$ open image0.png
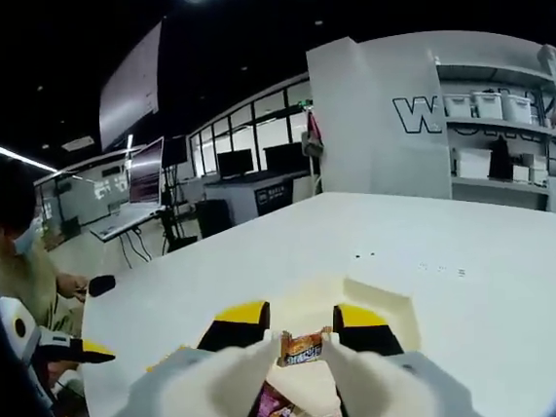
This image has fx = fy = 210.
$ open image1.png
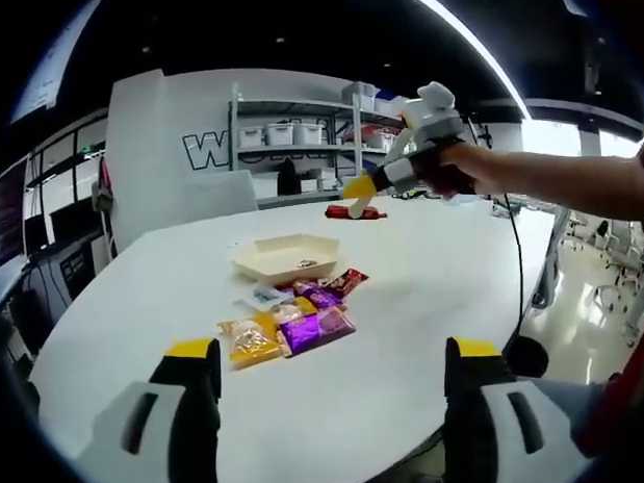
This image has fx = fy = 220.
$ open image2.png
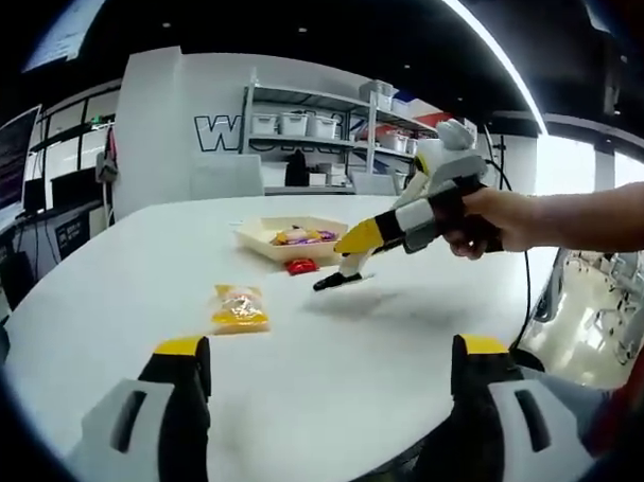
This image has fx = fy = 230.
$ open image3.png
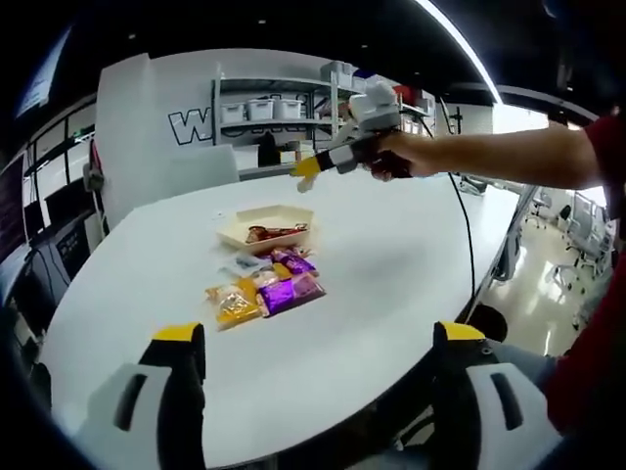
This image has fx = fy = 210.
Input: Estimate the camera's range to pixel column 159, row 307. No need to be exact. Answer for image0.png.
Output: 321 mm
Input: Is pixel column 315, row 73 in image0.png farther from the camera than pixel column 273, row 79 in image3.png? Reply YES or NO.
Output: YES
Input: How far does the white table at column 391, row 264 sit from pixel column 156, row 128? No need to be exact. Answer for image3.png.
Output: 2879 mm
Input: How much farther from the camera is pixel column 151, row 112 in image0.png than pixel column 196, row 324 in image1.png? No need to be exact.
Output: 221 mm
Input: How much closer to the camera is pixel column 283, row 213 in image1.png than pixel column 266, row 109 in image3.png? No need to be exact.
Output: 929 mm
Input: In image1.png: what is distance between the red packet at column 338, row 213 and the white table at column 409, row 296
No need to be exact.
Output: 159 mm
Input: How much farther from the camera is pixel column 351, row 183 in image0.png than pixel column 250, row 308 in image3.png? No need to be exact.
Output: 2263 mm
